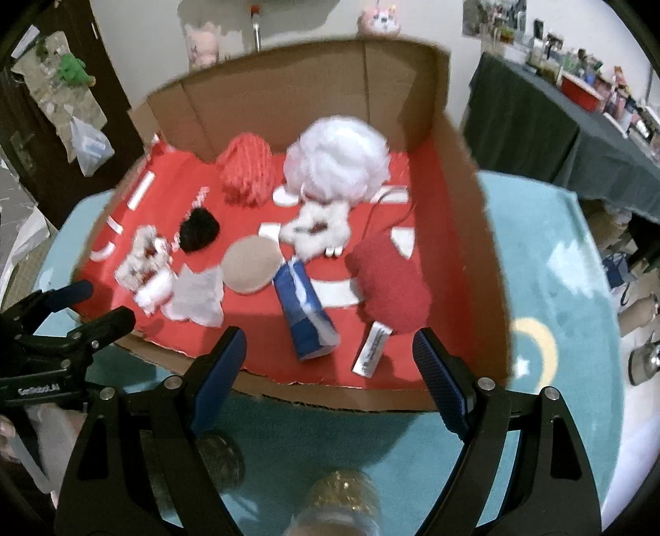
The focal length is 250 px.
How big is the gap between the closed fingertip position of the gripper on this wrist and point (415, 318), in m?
0.055

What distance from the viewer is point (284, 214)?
0.237 m

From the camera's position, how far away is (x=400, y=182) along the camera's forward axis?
0.245m

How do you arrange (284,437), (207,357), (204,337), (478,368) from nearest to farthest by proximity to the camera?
(207,357), (478,368), (284,437), (204,337)

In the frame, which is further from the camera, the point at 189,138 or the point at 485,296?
the point at 189,138

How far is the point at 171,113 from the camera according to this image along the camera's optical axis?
9.47 inches

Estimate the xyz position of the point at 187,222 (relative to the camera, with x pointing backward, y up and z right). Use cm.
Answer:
(-20.6, 3.7, -12.8)

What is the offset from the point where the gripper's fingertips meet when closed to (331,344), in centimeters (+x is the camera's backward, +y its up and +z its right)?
(-2.3, -1.4, 0.1)

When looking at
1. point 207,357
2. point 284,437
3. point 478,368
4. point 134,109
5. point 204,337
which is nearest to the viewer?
point 207,357

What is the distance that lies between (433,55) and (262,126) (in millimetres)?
204

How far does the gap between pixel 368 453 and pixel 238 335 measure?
0.374 feet

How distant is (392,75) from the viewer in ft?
0.628

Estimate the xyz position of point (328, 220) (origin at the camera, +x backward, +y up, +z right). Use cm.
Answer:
(-20.4, 3.4, 0.0)

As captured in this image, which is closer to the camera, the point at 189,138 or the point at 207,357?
the point at 207,357

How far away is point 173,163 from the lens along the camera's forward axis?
28.1 cm

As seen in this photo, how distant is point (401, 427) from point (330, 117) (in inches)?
11.41

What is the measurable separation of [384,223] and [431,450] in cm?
18.5

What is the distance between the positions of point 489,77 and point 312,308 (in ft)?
3.492

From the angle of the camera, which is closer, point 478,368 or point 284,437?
point 478,368

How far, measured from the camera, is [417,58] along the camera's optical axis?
17.0 centimetres

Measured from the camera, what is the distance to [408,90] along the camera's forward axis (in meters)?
0.202

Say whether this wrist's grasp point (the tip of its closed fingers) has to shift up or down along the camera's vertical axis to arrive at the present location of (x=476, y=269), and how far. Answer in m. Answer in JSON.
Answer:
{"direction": "up", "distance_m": 0.033}

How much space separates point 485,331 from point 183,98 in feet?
1.204

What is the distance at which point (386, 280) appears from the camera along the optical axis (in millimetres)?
157

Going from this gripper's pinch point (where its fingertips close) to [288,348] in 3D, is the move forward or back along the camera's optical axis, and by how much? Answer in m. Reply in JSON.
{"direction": "forward", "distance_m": 0.038}

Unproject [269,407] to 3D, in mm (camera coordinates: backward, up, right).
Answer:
(-151, -99, -40)

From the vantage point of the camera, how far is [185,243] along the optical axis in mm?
211
